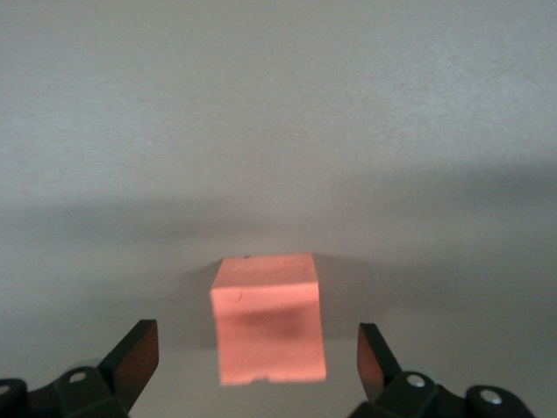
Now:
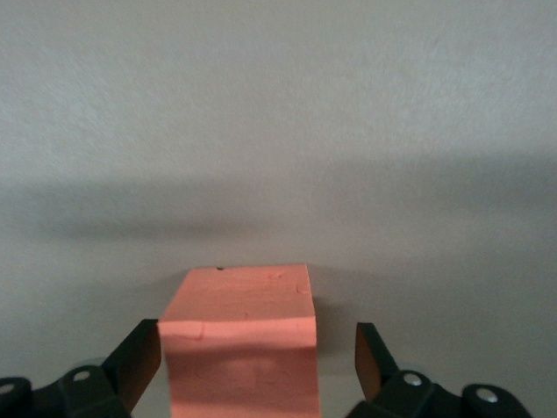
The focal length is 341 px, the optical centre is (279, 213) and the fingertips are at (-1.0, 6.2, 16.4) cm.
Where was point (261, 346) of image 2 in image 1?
[280, 305]
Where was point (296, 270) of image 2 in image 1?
[303, 256]
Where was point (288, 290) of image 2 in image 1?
[298, 269]
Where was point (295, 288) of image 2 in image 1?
[303, 268]
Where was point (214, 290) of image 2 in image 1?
[244, 270]
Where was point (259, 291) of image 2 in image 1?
[277, 270]
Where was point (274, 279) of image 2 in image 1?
[287, 263]
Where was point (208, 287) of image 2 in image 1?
[239, 269]
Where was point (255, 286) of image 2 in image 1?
[274, 268]
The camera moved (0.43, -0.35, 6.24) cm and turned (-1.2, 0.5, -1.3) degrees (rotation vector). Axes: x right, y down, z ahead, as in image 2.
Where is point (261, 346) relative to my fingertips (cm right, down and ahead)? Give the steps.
Same point in image 1: (280, 305)
Lens distortion: small
With the camera's turn undone = (280, 305) rotated by (1.2, -0.5, 1.3) degrees = (275, 297)
Disparity in y = 297 - 346 = -49 px
Pixels from centre = 297 - 213 = 84 px
Depth = (focal length × move down - pixels from centre × move ahead) / disparity = (341 × (-0.35) - 84 × 6.24) / (-49) = (-119.35 - 524.16) / (-49) = -643.51 / (-49) = 13.1 cm
Right of the camera = (x - centre x) × depth / focal length = (261 - 279) × 13.1 / 341 = -0.7 cm
Down from the camera = (y - centre y) × depth / focal length = (346 - 213) × 13.1 / 341 = 5.1 cm
Offset = (right, down, depth) - fingertips = (-0.7, 5.1, 13.1) - (-1.0, 6.2, 16.4) = (0.3, -1.1, -3.3) cm
Would the fingertips close on that exact spot? maybe
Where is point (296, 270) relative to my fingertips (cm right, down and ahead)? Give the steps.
Same point in image 1: (303, 256)
Lens distortion: small
With the camera's turn undone = (303, 256) rotated by (1.2, -0.5, 1.3) degrees = (299, 249)
Disparity in y = 249 - 270 = -21 px
Pixels from centre = 249 - 213 = 36 px
Depth = (focal length × move down - pixels from centre × move ahead) / disparity = (341 × (-0.35) - 36 × 6.24) / (-21) = (-119.35 - 224.64) / (-21) = -343.99 / (-21) = 16.4 cm
Right of the camera = (x - centre x) × depth / focal length = (296 - 279) × 16.4 / 341 = 0.8 cm
Down from the camera = (y - centre y) × depth / focal length = (270 - 213) × 16.4 / 341 = 2.7 cm
Offset = (right, down, depth) - fingertips = (0.8, 2.7, 16.4) - (-1.0, 6.2, 16.4) = (1.8, -3.5, 0.0) cm
Would the fingertips close on that exact spot? no
